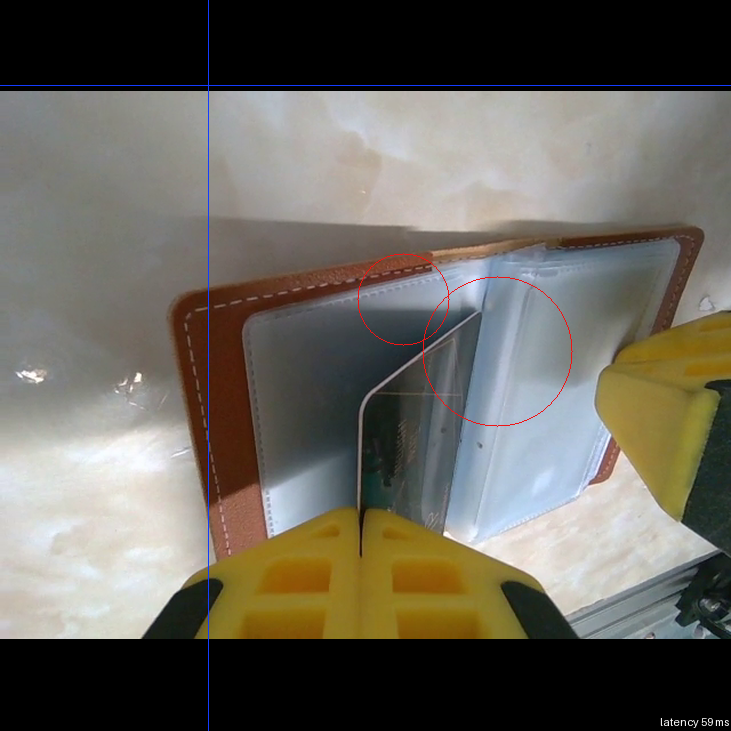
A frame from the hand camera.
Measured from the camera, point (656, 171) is 124 mm away.
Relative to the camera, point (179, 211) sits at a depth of 84 mm.
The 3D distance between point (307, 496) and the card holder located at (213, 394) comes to 40 mm.
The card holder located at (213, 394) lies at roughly 93 mm from the camera.
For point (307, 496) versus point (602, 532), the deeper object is point (602, 532).
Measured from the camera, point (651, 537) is 255 mm away.
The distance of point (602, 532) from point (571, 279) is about 167 mm.
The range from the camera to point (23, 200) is 74 mm.
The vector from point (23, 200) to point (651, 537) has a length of 314 mm.
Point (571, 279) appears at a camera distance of 115 mm.
